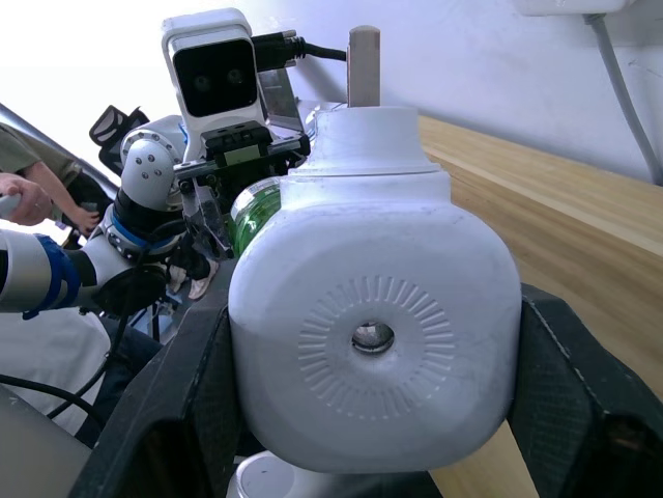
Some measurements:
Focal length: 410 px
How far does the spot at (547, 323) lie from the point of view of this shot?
7.2 centimeters
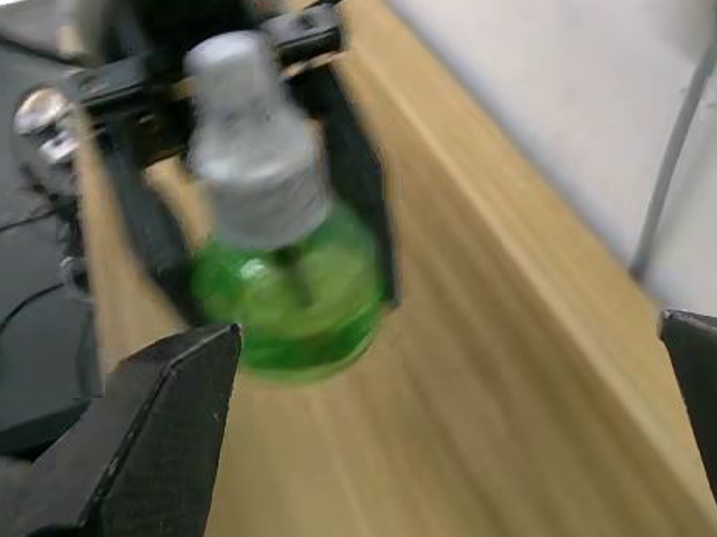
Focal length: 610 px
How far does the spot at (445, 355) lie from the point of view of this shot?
31.3 centimeters
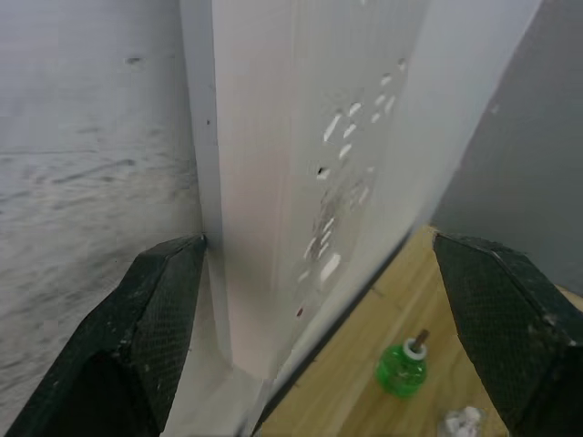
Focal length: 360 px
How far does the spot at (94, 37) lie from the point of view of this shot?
6.7 centimeters
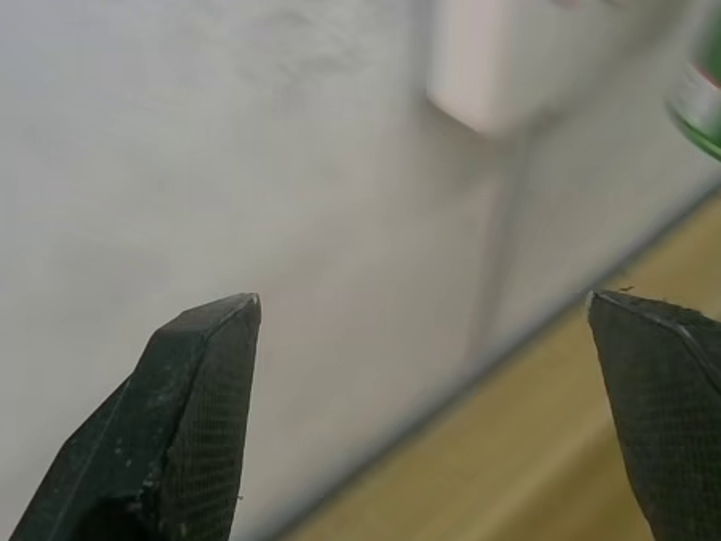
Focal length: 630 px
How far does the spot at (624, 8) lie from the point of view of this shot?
16.4 centimeters
